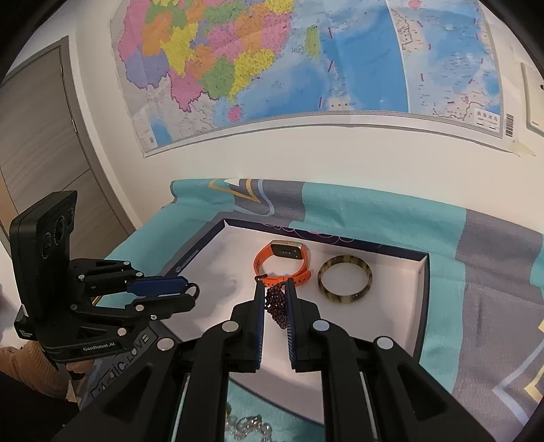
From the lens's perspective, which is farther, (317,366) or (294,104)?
(294,104)

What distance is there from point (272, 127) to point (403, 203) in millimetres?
226

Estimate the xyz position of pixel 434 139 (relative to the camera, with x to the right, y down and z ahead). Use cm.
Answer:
(19.5, -11.5, 17.5)

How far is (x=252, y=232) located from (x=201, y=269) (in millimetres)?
94

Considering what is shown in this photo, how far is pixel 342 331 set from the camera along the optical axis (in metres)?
0.07

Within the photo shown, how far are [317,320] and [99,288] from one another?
0.19 m

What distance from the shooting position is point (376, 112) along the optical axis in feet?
0.66

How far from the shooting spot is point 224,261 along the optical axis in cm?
29.3

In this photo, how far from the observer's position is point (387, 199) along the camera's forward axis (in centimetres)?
25.3

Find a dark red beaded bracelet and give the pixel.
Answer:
[274, 304]

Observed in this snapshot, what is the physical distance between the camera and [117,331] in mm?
102

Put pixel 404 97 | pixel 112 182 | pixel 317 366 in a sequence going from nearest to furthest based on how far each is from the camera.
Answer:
pixel 317 366 < pixel 404 97 < pixel 112 182

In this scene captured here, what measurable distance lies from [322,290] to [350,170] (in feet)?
0.57

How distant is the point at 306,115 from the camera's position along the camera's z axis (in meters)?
0.26

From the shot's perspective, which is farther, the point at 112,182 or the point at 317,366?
the point at 112,182

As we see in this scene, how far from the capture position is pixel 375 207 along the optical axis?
0.26m

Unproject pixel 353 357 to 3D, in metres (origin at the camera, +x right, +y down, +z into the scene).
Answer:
(0.028, 0.043, 0.060)

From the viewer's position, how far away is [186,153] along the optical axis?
18.48 inches
